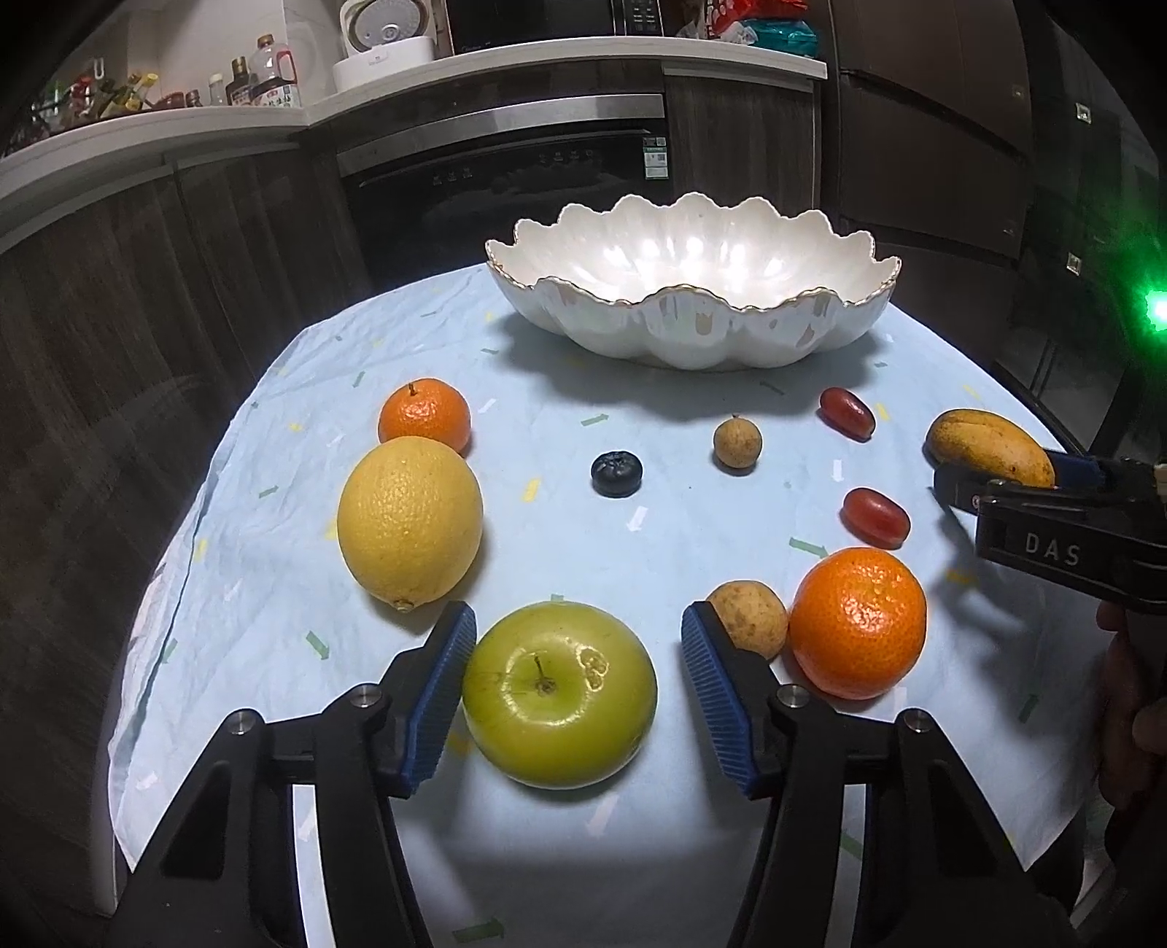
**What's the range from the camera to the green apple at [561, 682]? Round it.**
4 inches

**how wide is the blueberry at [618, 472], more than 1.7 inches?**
no

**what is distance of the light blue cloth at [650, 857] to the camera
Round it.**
3 inches

